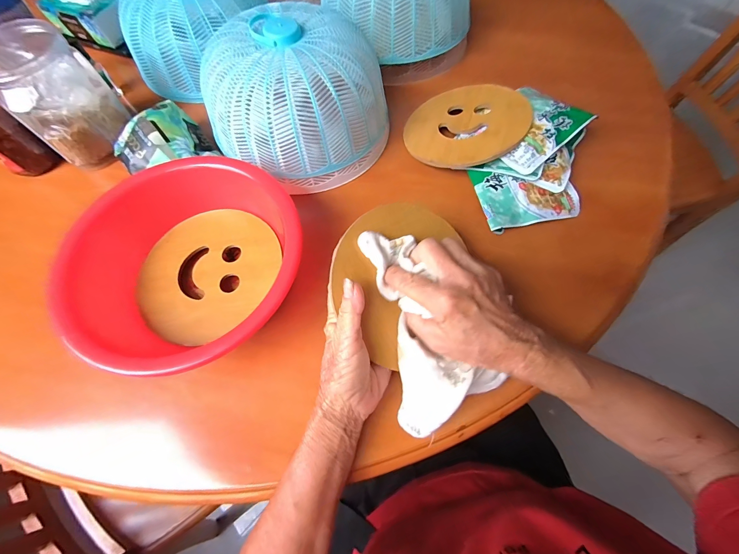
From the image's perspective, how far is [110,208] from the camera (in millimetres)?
334

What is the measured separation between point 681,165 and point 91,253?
1.354 m

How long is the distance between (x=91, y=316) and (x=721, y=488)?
51.4cm

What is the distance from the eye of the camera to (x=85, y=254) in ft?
1.037

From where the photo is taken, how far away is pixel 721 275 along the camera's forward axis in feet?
3.793

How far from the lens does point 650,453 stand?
0.253m

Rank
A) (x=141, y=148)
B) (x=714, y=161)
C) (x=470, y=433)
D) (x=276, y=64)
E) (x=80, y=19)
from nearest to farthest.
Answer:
1. (x=470, y=433)
2. (x=276, y=64)
3. (x=141, y=148)
4. (x=80, y=19)
5. (x=714, y=161)

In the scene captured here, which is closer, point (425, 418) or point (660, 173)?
point (425, 418)

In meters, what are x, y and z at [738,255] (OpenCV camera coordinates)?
(1.271, -0.073, 1.089)

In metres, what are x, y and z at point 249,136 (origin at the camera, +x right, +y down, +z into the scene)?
(-0.139, -0.163, 0.366)

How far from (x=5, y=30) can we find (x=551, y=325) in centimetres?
79.3

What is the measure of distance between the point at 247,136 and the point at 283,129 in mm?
45

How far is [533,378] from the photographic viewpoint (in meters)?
0.241

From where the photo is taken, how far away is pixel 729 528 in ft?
0.634

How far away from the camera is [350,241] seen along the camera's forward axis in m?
0.296

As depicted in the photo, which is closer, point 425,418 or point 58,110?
point 425,418

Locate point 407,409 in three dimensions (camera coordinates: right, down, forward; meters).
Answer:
(0.034, 0.119, 0.283)

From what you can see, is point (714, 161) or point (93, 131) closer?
point (93, 131)

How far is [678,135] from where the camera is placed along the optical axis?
2.984 feet

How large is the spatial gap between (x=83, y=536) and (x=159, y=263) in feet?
1.799

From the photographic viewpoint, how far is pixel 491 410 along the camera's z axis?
30.9 cm

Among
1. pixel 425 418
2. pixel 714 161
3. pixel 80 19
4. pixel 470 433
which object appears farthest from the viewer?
pixel 714 161

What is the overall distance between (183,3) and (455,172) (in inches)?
17.25
